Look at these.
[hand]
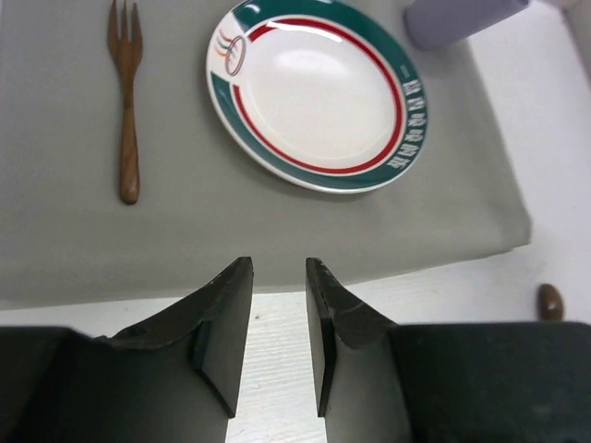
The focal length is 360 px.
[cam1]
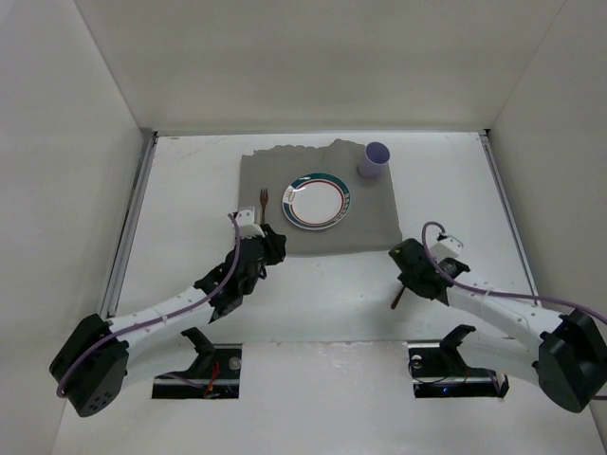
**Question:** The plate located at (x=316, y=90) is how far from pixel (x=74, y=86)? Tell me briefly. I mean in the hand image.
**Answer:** Roughly 18.8cm in a straight line.

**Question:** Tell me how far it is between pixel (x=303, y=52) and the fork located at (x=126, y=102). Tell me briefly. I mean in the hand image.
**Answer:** 16.5cm

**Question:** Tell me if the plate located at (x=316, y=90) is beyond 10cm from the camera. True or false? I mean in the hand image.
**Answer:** true

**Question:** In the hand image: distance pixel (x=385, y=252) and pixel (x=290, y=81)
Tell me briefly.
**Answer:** ~17.0cm

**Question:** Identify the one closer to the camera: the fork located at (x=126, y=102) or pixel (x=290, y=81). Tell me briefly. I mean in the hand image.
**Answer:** The fork located at (x=126, y=102), I think.

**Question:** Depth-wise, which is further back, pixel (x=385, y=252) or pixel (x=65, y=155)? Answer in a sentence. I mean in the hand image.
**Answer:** The farther one is pixel (x=385, y=252).

